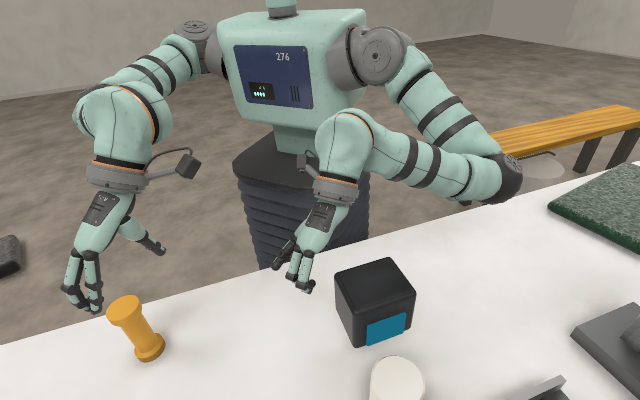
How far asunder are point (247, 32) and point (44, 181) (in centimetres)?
322.6

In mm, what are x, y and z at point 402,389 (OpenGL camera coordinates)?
(115, -264, -437)

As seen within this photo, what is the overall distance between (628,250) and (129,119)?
1013mm

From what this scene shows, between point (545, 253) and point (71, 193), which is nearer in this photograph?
point (545, 253)

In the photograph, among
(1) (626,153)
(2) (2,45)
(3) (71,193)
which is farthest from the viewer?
(2) (2,45)

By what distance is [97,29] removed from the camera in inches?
217.47

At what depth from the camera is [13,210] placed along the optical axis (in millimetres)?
2498

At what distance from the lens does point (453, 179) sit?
464mm

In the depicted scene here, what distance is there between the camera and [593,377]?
507mm

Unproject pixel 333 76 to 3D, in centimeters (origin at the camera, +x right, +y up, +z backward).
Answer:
(2.7, 24.8, -63.0)

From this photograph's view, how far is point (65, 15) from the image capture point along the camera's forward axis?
5.294m

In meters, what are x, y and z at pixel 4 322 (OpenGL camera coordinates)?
(-1.641, -0.637, -1.629)

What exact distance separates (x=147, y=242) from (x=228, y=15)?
22.500 feet

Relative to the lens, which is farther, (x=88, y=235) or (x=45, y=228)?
(x=45, y=228)

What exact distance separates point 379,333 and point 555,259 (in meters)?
0.495

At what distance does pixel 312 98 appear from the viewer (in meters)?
0.686

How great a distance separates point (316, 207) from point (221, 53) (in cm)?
50.3

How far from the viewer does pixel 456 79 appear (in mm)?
4650

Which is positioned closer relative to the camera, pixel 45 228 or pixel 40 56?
pixel 45 228

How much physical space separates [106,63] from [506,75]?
6877 millimetres

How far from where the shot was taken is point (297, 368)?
54.9 centimetres

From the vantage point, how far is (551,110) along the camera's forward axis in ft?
11.362

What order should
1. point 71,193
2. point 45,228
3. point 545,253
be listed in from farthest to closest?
1. point 71,193
2. point 45,228
3. point 545,253
